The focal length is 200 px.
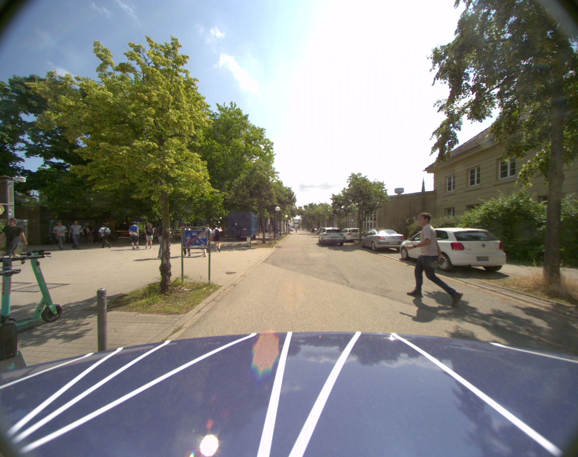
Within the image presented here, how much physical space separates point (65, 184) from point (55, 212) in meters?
2.67

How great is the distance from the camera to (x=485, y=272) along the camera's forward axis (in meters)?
6.66

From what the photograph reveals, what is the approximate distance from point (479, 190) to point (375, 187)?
8.21 metres

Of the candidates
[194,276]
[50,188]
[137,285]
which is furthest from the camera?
[50,188]

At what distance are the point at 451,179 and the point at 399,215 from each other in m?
6.46

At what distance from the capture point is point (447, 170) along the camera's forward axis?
19.9 m

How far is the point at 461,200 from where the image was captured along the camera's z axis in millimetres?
18151

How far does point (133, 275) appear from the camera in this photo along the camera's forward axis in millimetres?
7107

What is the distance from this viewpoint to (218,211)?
2056 centimetres

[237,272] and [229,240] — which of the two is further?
[229,240]

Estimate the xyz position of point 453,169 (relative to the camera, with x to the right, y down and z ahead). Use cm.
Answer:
(1537, -577, 1908)

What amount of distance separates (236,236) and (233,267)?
12.5 metres

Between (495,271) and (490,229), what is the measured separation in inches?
180

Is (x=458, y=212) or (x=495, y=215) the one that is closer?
(x=495, y=215)

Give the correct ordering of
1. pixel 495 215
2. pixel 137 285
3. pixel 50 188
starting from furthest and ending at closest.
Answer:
pixel 50 188 → pixel 495 215 → pixel 137 285

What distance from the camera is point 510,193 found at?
13.9 metres

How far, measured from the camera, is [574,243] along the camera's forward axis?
25.2 feet

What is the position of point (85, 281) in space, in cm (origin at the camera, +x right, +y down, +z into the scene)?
(-621, 155, 617)

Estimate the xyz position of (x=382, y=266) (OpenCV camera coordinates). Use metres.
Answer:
(3.93, 1.51, 8.63)

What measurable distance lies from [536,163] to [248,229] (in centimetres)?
1900

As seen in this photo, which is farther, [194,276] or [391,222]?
[391,222]

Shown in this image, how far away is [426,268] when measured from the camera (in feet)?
13.7

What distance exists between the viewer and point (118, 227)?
25849 mm
